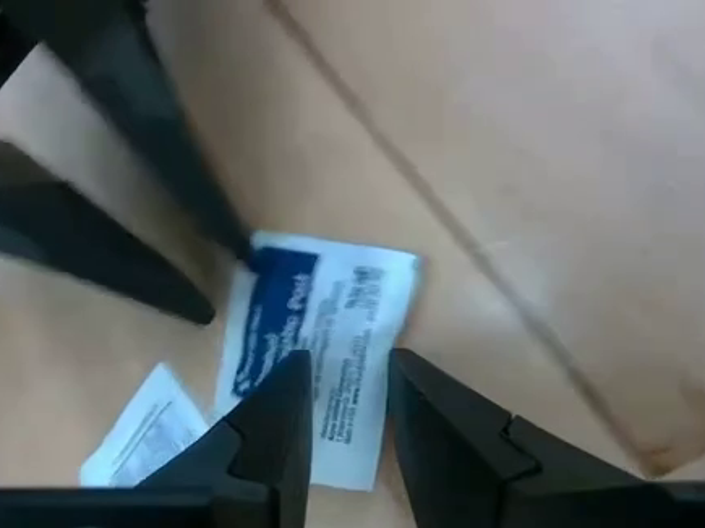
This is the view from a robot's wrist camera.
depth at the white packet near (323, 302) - 113 millimeters
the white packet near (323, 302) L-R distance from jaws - 8 millimeters to the left
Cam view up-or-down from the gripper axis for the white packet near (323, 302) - up
